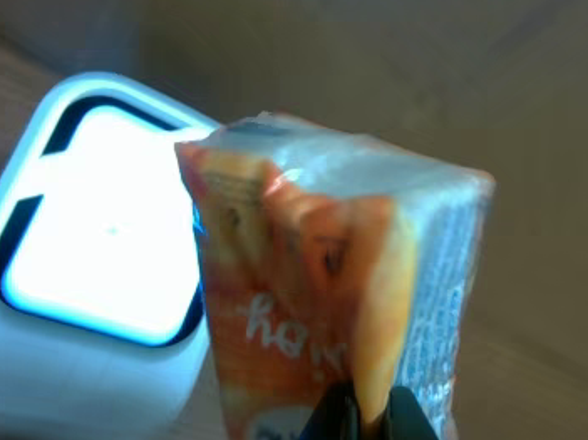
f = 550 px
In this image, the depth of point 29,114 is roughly 285 mm.
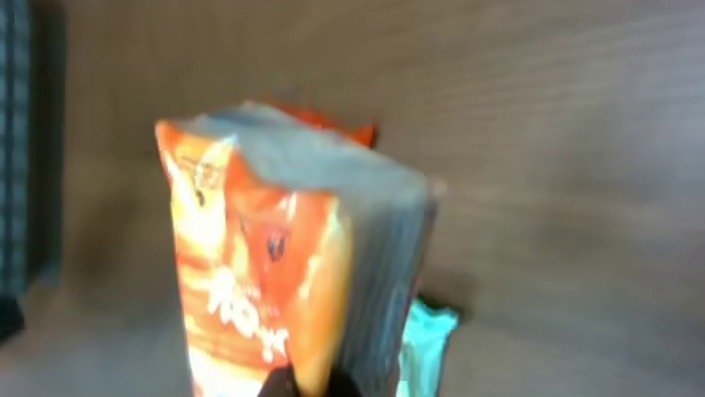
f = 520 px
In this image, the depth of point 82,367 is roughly 559 mm.
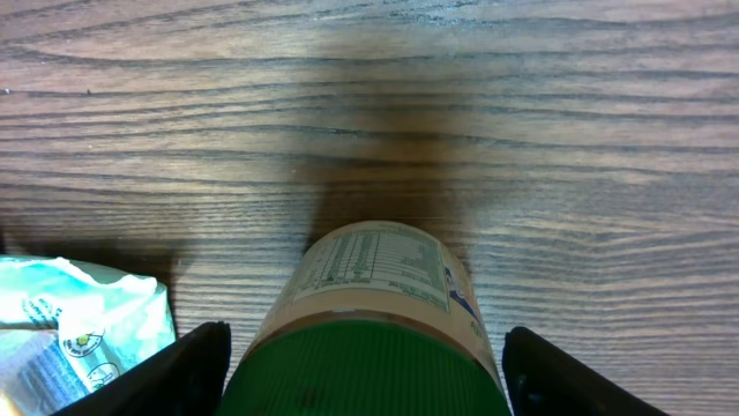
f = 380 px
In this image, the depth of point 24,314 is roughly 121 mm.
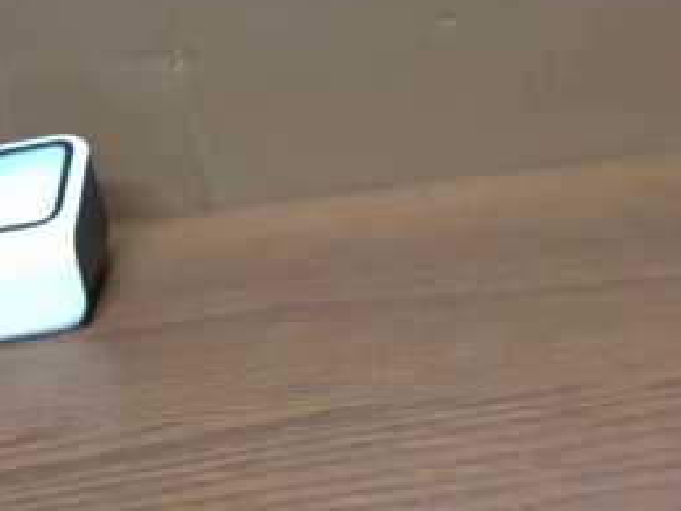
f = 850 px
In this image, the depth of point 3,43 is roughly 606 mm.
